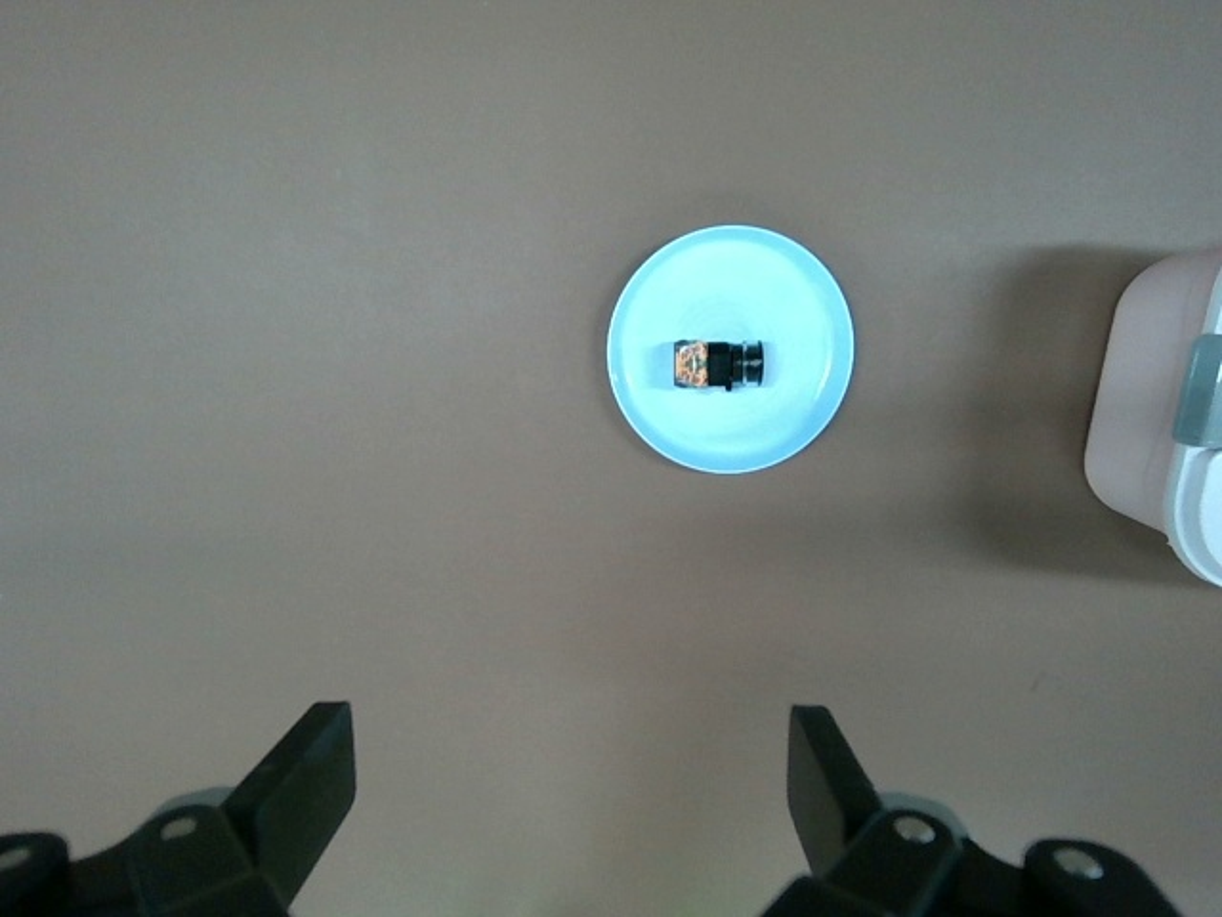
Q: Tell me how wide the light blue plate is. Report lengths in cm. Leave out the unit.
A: 18.6
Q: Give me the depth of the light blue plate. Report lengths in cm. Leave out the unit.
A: 56.3
